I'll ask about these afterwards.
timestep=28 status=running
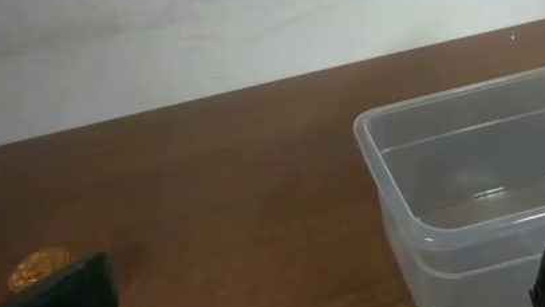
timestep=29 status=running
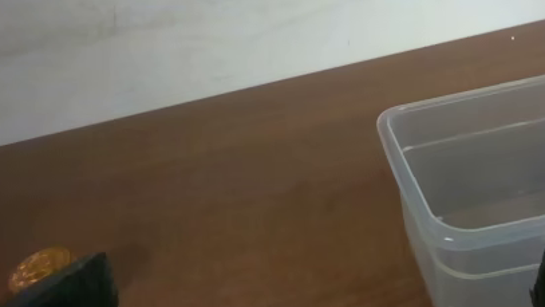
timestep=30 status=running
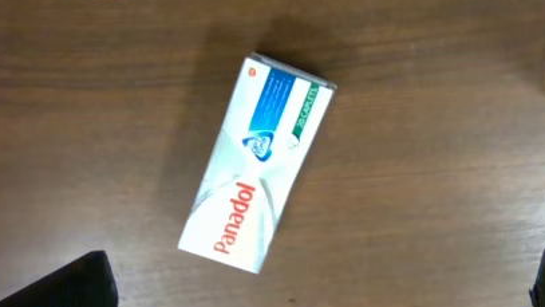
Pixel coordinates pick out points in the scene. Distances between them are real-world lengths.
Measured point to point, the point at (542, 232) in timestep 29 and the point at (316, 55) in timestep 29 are 493 millimetres apart.
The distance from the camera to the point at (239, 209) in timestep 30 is 255 millimetres.
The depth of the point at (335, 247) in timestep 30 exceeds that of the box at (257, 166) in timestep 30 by 46 millimetres.
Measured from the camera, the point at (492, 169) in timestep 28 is 315 millimetres away.
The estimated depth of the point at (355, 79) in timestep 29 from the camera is 593 millimetres.
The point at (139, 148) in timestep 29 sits 559 millimetres from the camera.
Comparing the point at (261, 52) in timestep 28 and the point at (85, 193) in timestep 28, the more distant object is the point at (261, 52) in timestep 28.
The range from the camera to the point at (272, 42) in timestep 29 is 624 millimetres.
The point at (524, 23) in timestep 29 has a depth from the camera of 636 millimetres.
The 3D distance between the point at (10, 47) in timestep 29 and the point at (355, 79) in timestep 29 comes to 454 millimetres.
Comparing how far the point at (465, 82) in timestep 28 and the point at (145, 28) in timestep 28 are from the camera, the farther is the point at (145, 28) in timestep 28.
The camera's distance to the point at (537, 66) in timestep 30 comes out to 244 millimetres.
